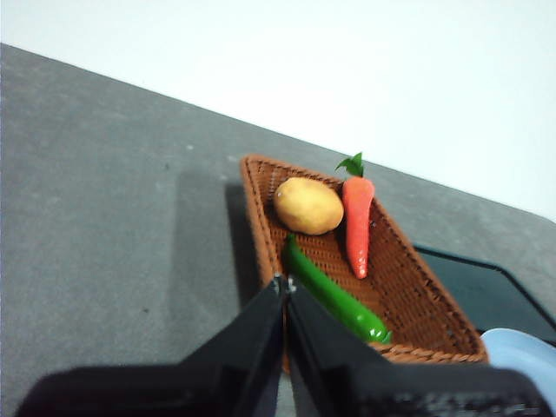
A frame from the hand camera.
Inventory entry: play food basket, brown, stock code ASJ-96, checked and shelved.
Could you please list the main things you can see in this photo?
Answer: Toy vegetables, brown basket, dark tray, pale blue dish, gripper
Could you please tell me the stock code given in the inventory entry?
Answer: ASJ-96
In this picture, how far from the camera is the point at (334, 294)? Use cm. No need to be exact.
Answer: 34 cm.
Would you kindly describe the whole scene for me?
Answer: A brown basket sits on a speckled dark surface, holding what look like toy vegetables: a yellowish rounded one, a reddish-orange one with a leafy top and a long green one. To the right are a dark, flat tray-like object and part of a pale blue dish. The dark jaws of a gripper are visible at the bottom, and the background is a plain, pale colour.
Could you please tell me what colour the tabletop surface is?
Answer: The surface is dark grey.
